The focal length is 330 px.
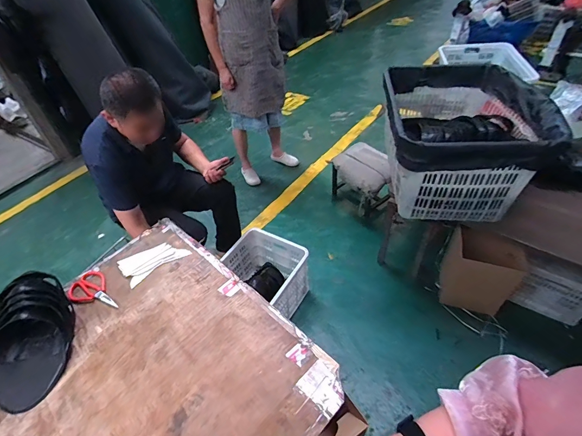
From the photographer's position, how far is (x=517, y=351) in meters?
1.46

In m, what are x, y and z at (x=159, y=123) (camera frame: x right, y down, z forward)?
(-0.489, -0.350, 1.201)

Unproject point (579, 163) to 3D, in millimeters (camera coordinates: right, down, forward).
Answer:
(1236, -232, 1488)

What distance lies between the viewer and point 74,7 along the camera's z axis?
209.7 centimetres

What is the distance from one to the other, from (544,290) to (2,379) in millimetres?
1939

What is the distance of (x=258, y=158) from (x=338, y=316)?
4.184 ft

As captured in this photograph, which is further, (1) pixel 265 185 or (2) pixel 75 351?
(1) pixel 265 185

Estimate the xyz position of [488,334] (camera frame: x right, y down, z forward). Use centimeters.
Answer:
(87.1, 52.0, 148.6)

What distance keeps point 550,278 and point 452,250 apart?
0.38m

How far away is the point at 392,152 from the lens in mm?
1378

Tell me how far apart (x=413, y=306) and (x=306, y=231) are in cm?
72.9

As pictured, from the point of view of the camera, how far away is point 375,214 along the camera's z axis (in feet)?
6.68

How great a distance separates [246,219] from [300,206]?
0.36 m

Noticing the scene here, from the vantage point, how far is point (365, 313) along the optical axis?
1.56 metres

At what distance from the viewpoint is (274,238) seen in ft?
5.16

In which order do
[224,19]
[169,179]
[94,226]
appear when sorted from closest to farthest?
[169,179] < [224,19] < [94,226]

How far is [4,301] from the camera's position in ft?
2.61

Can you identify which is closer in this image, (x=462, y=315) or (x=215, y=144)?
(x=462, y=315)

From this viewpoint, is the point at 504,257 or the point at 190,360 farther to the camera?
the point at 504,257

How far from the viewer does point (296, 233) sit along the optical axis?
1.97 m

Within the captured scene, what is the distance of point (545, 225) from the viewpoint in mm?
1321

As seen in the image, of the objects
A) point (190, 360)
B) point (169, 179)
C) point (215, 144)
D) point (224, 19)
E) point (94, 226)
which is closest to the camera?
point (190, 360)

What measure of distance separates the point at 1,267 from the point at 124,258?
1503 mm
